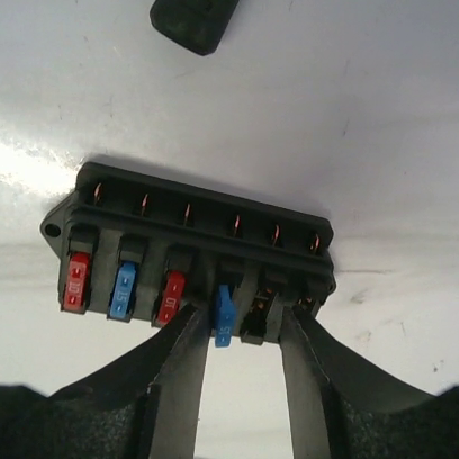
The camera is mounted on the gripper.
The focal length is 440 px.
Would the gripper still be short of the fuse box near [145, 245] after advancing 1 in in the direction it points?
Nope.
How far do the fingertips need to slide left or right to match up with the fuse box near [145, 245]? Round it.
1 in to the left.
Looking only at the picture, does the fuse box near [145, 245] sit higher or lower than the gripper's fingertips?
Higher.
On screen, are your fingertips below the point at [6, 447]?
Nope.
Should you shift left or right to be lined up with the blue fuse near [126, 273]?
Left.
